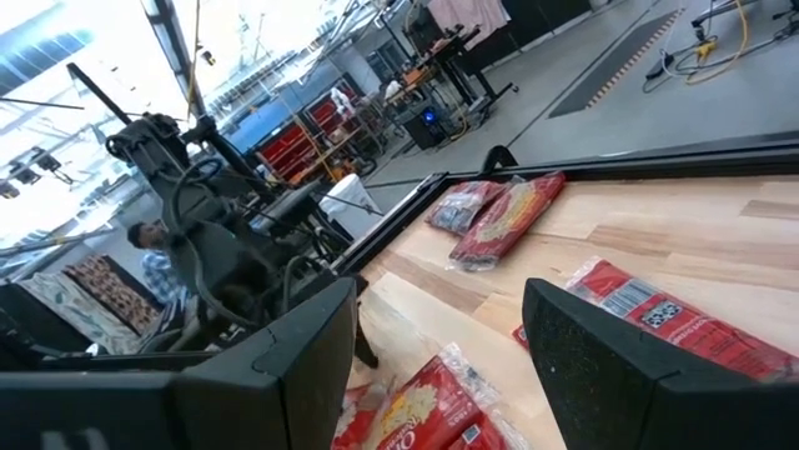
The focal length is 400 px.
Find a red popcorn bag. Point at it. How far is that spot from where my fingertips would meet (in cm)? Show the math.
Where the fingertips would meet: at (443, 296), depth ≈ 10.9 cm
Red popcorn bag: at (517, 208), depth ≈ 54.1 cm
Forward = object depth - fingertip depth = 54.1 - 10.9 = 43.2 cm
Right of the fingertips ≈ 14.2 cm
Down from the fingertips ≈ -4.6 cm
Distance = √(forward² + right² + down²) = √(43.2² + 14.2² + (-4.6)²) = 45.7 cm
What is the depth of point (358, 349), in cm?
46.2
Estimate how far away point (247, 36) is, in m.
4.774
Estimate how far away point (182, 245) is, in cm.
37.2
